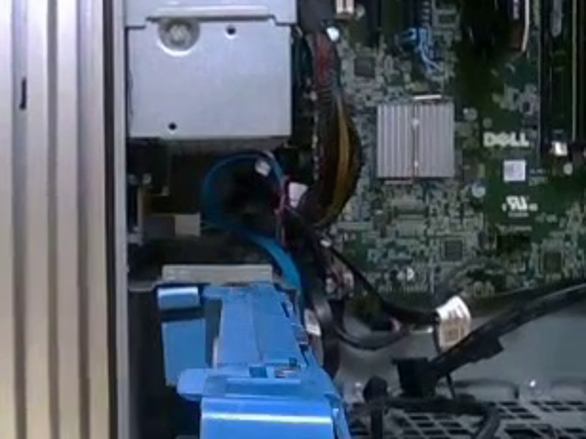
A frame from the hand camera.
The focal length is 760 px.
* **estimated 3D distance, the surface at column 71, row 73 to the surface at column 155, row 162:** 15.6 centimetres
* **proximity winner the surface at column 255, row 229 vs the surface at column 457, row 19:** the surface at column 255, row 229
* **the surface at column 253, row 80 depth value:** 29.0 centimetres
